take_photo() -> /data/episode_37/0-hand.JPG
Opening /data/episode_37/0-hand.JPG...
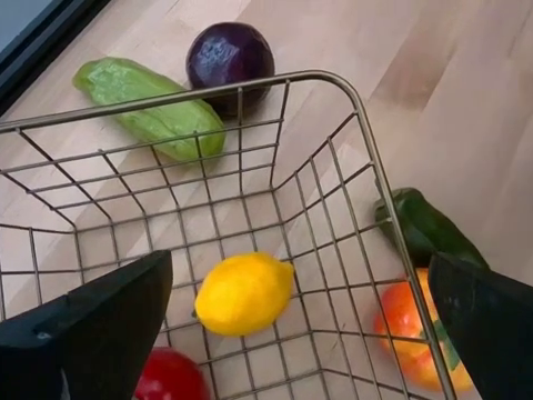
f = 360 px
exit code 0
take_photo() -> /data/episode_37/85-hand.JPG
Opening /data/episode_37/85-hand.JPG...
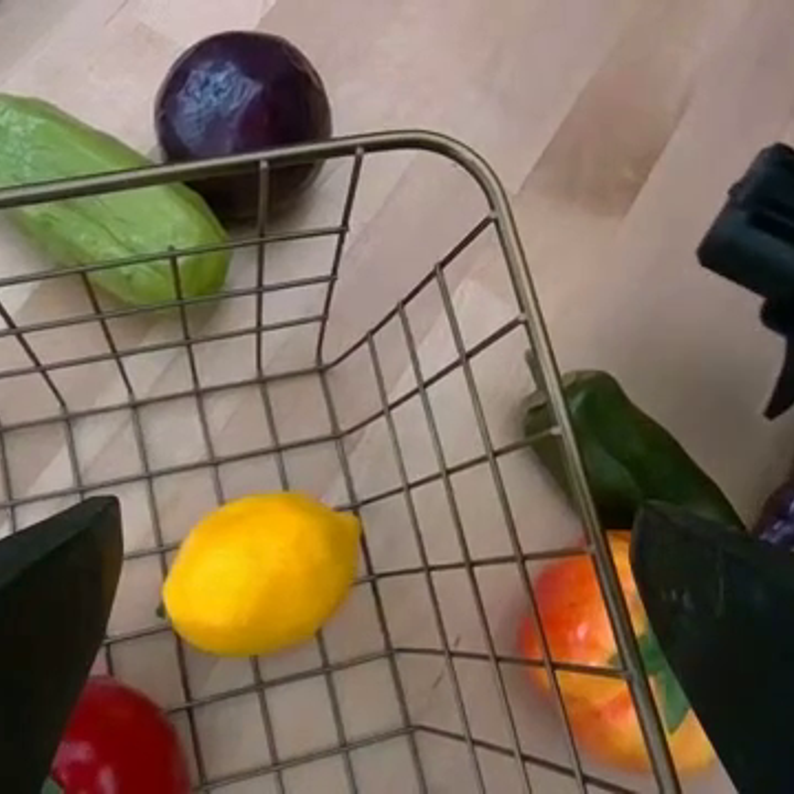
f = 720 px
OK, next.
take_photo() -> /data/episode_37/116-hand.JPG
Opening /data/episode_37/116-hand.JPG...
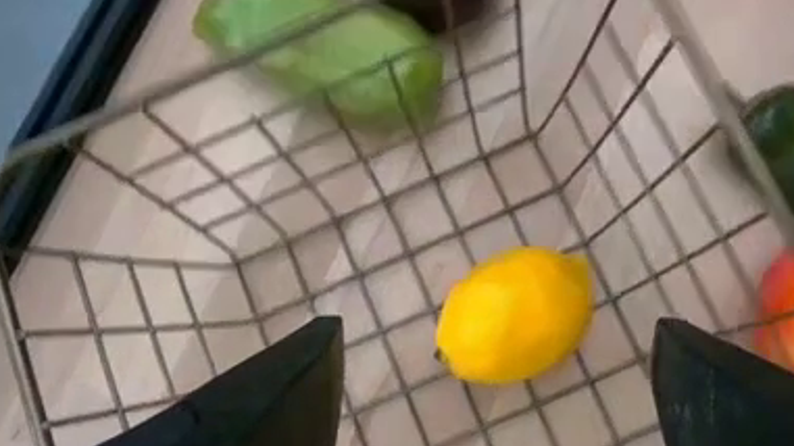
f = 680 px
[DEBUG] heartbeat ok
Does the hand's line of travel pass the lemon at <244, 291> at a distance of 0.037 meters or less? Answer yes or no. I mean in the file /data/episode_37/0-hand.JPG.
No
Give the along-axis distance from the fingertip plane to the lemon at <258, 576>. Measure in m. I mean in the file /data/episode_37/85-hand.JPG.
0.102 meters
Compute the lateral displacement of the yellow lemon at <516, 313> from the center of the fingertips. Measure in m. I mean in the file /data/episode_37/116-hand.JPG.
Right 0.017 meters
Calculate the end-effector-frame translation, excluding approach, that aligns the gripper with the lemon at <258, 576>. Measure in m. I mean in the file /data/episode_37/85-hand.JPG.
Left 0.030 meters and down 0.076 meters
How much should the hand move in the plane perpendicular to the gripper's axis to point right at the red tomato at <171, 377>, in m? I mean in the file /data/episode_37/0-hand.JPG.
Left 0.071 meters and down 0.115 meters
